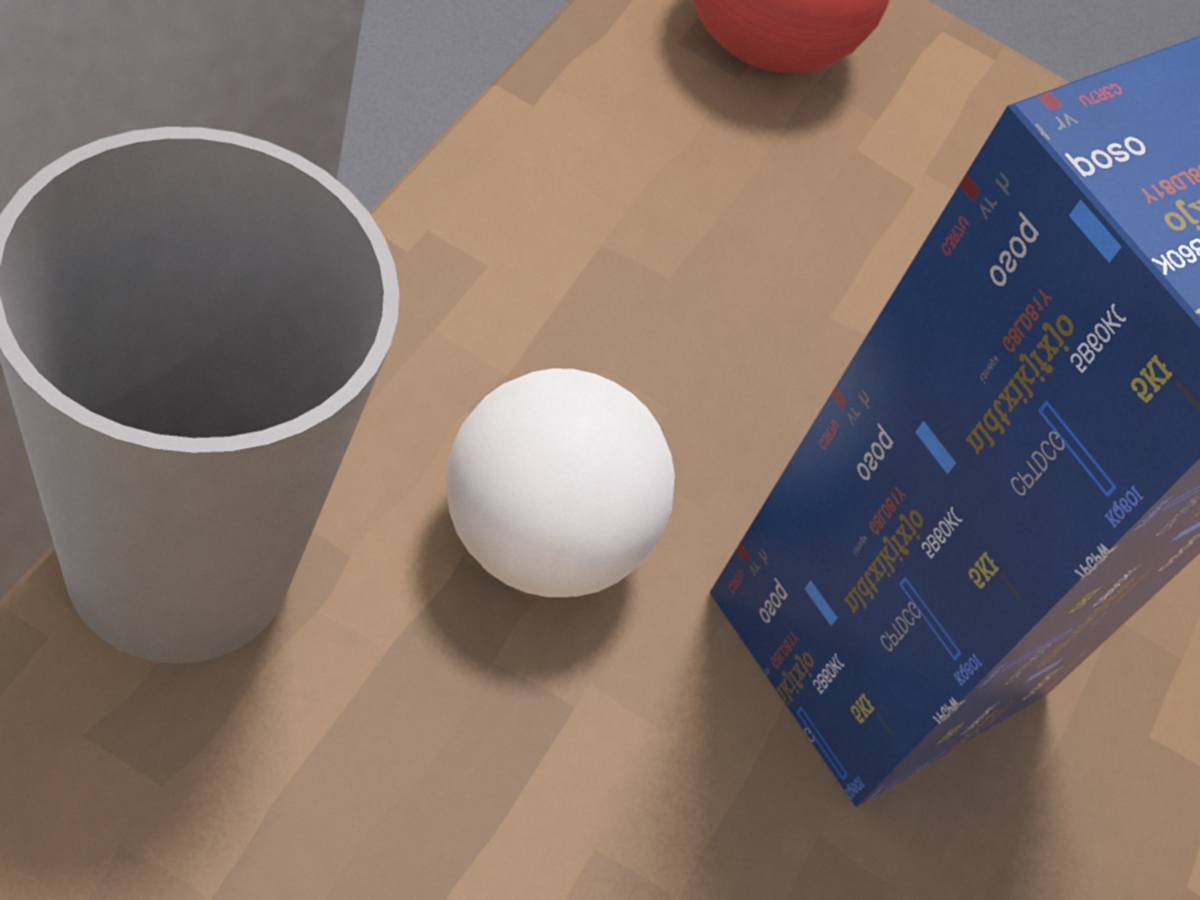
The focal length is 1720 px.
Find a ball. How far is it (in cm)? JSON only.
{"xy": [560, 483], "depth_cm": 40.0}
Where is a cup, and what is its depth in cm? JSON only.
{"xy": [188, 343], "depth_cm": 39.7}
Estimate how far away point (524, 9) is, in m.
1.49
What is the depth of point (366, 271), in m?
0.35
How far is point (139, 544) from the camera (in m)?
0.35
